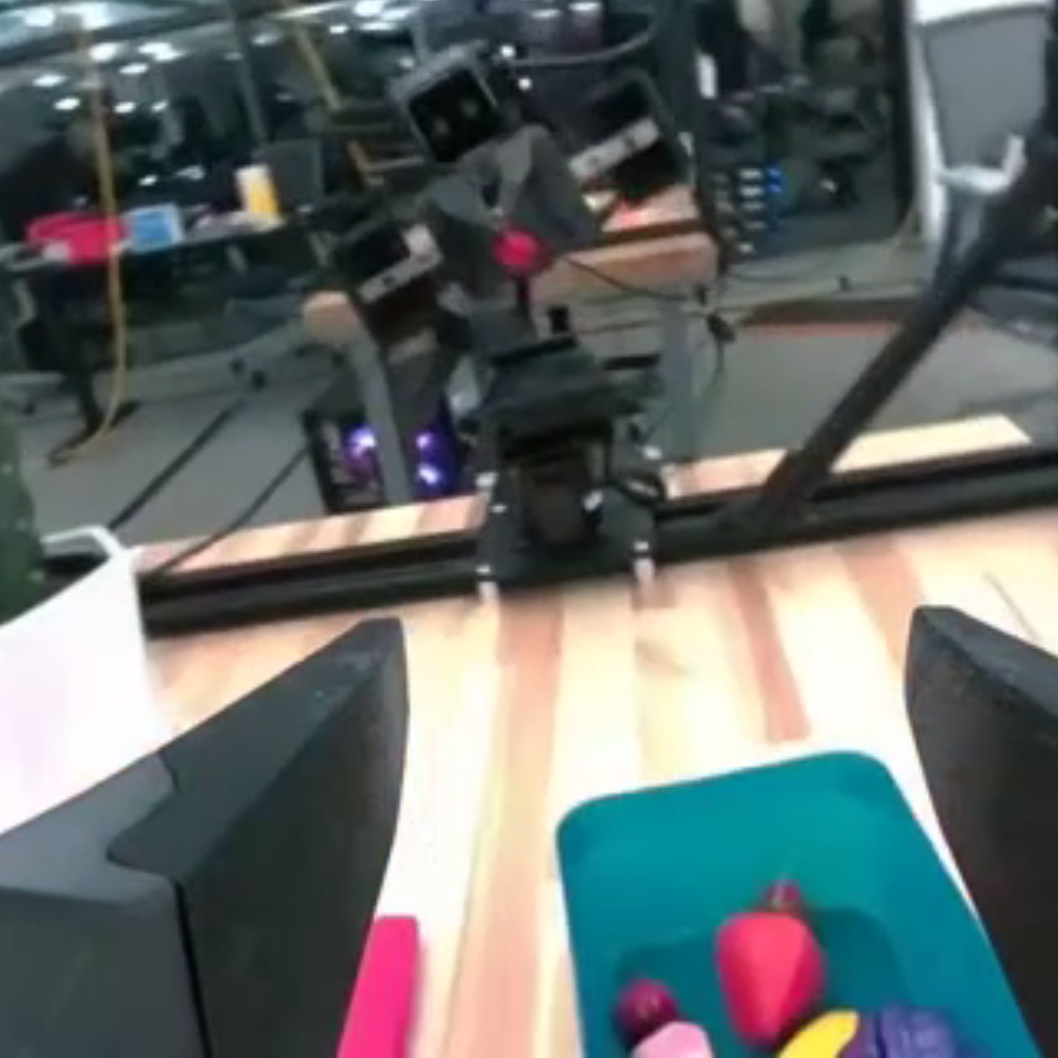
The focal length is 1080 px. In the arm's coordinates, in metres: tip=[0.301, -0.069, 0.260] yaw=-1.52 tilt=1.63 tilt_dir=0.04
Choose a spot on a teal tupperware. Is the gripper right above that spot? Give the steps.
Teal tupperware: at (669, 848)
Spot straight below the gripper: below the image
Offset right in the image: about 0.006 m
Offset up in the image: about 0.258 m
Image right, in the arm's axes = (cos(yaw), sin(yaw)) = (cos(-1.52), sin(-1.52)) = (0.051, -0.999)
Image up, in the arm's axes = (-sin(yaw), cos(yaw)) = (0.999, 0.051)
Move = offset right * image right + offset up * image up = 0.006 * (0.051, -0.999) + 0.258 * (0.999, 0.051) = (0.258, 0.007) m
Target = tip + move = (0.301, -0.069) + (0.258, 0.007) = (0.559, -0.062) m
Distance to move = sqrt(0.258^2 + 0.007^2) = 0.258 m
Lined up (within 0.02 m)? 0.258 >= 0.02, so no
